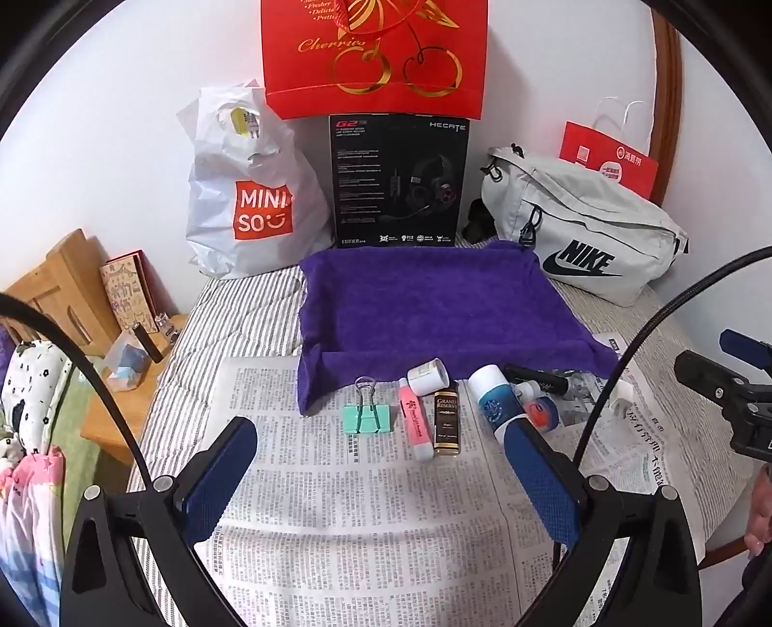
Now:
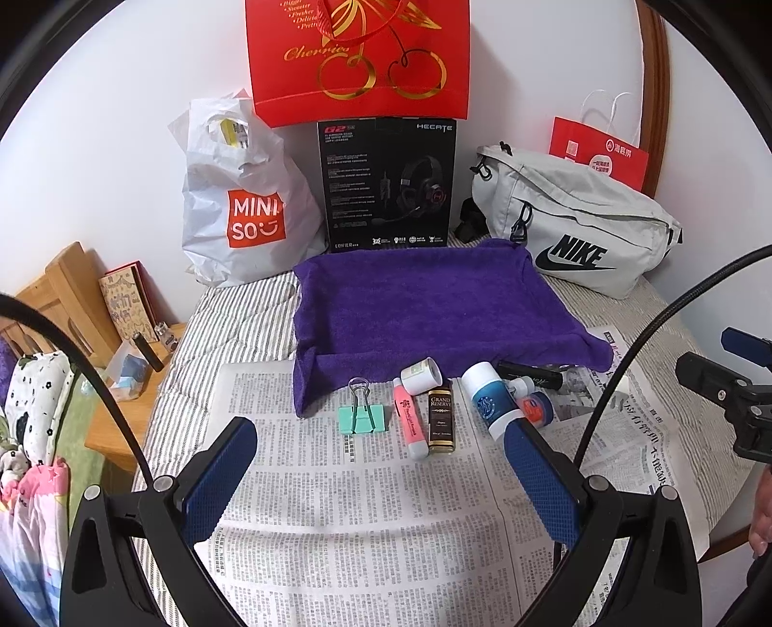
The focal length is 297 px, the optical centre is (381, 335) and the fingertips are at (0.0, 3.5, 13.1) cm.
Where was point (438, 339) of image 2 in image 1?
[445, 340]
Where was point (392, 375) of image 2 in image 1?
[398, 375]
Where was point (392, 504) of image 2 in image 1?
[396, 506]
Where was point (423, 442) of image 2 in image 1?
[429, 444]
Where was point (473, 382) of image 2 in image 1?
[480, 384]
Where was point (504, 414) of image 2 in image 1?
[511, 418]
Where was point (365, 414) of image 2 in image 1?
[370, 414]
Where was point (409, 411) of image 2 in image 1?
[415, 412]
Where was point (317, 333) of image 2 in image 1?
[323, 330]
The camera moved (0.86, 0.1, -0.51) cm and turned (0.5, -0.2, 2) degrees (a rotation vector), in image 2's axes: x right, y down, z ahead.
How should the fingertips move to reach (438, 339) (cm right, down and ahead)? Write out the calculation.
In image 1: (445, 340)
Lens distortion: small
Without the rotation = (445, 340) rotated by (-0.5, 0.2, -2) degrees = (446, 340)
Parallax in x = 446 − 438 = 8 px, too small to triangulate
Depth by eye ≈ 34.5 cm
Right of the camera ≈ 6.8 cm
Down from the camera ≈ 0.5 cm
From the fingertips = (right, down, depth) − fingertips = (6.8, 0.5, 34.5) − (0.0, 3.5, 13.1) = (6.8, -3.0, 21.4) cm
Between the fingers? no
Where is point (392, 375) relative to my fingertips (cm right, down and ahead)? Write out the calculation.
In image 1: (398, 375)
Lens distortion: small
Without the rotation = (398, 375) rotated by (-0.5, 0.2, -2) degrees = (400, 377)
Parallax in x = 400 − 392 = 8 px, too small to triangulate
Depth by eye ≈ 30.3 cm
Right of the camera = (x − centre x) × depth / focal length = (392 − 381) × 30.3 / 297 = 1.1 cm
Down from the camera = (y − centre y) × depth / focal length = (375 − 335) × 30.3 / 297 = 4.1 cm
From the fingertips = (right, down, depth) − fingertips = (1.1, 4.1, 30.3) − (0.0, 3.5, 13.1) = (1.1, 0.6, 17.2) cm
Between the fingers? no
